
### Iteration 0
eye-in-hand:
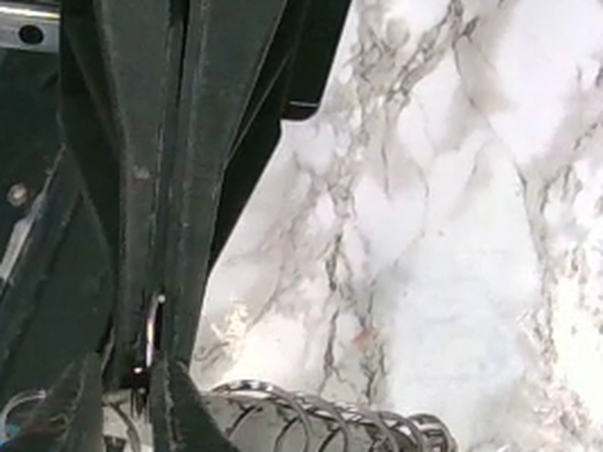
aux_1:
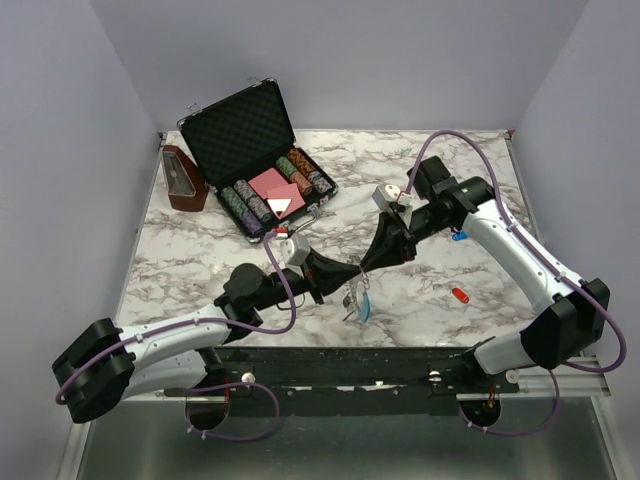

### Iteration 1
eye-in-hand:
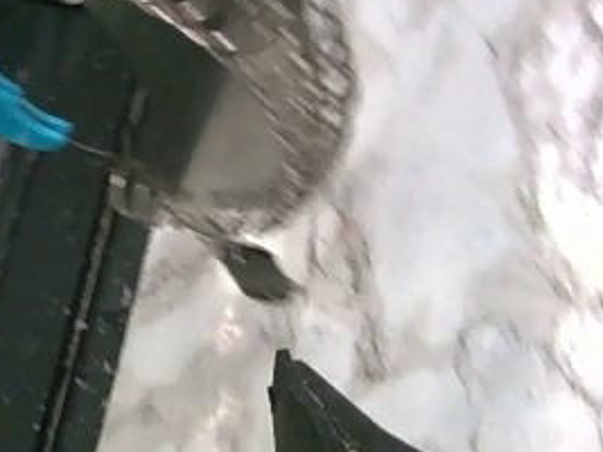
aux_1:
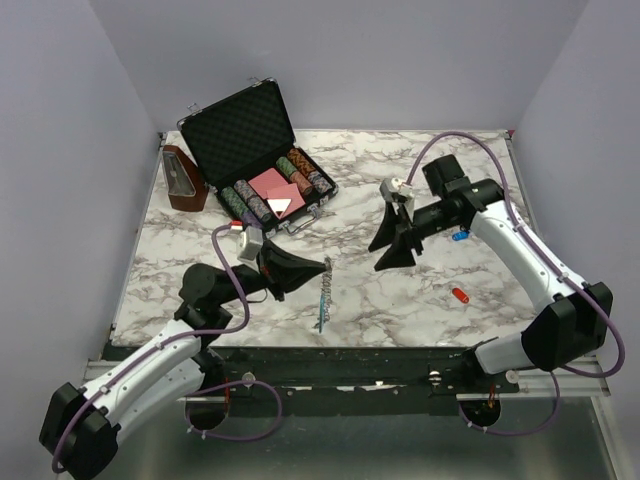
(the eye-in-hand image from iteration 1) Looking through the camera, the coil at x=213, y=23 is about 0.16 m away.
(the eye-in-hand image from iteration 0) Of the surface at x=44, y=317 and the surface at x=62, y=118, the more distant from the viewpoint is the surface at x=44, y=317.
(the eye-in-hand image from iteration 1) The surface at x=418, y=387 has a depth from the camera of 0.38 m.
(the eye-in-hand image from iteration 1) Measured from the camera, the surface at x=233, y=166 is 0.18 m away.
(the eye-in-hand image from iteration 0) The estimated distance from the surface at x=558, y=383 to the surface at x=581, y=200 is 0.09 m.
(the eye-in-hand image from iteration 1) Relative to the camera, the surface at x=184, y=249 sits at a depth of 0.42 m.
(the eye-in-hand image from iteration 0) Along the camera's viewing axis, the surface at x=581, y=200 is 0.45 m out.
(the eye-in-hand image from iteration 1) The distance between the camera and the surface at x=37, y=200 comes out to 0.44 m.
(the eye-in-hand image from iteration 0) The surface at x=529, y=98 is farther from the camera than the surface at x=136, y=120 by 0.33 m.
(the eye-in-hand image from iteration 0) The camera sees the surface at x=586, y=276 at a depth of 0.43 m.
